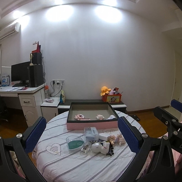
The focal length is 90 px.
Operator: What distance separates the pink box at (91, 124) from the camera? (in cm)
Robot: 40.5
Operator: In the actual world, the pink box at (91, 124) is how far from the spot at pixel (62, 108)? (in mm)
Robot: 983
